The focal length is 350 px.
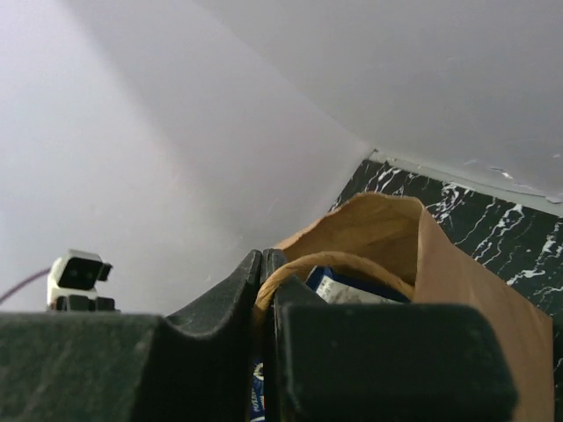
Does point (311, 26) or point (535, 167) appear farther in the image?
point (311, 26)

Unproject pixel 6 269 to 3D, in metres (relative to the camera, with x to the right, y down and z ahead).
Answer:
(-0.523, 0.105, 0.649)

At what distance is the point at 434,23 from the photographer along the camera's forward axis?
1.005 ft

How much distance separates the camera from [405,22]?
1.085 feet

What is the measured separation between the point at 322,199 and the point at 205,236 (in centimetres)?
28.0

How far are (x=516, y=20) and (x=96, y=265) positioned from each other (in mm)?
480

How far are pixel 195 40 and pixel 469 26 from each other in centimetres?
49.1

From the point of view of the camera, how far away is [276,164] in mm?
751

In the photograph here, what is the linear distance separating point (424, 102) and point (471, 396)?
0.473 metres

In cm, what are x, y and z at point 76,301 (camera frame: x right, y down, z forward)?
(-22.9, 9.7, 38.1)

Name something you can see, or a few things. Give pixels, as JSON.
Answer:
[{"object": "blue packet", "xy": [352, 288]}, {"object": "bag", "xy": [457, 291]}]

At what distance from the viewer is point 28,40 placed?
54.9 cm

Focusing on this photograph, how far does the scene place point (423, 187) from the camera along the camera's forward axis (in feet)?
1.977

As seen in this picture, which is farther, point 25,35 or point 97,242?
point 97,242

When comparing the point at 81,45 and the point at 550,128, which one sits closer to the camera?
the point at 550,128

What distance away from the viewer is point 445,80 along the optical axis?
37.0cm

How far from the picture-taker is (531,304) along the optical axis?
0.362 meters

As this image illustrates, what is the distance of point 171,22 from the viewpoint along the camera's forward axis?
1.983 ft
